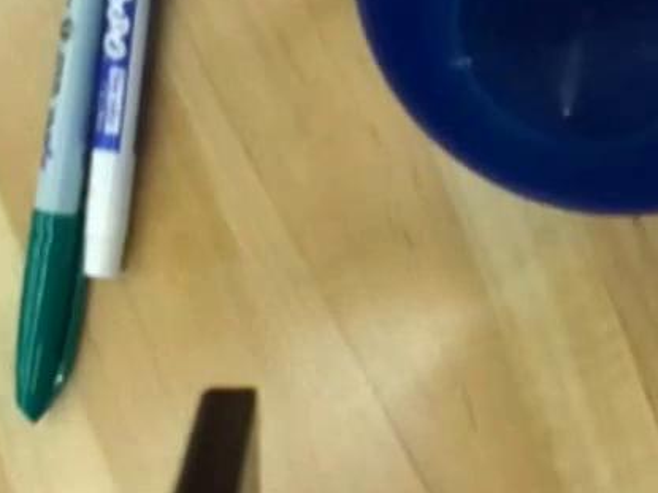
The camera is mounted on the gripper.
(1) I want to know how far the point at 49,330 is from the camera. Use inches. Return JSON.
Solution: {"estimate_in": 11.2}
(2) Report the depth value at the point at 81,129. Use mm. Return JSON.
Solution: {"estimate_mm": 279}
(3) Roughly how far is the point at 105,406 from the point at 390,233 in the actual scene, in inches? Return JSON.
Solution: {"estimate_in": 3.3}
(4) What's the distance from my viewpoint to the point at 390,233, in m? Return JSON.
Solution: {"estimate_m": 0.276}
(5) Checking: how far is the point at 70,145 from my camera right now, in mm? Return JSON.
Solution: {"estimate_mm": 279}
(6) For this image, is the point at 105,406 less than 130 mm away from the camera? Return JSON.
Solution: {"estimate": false}
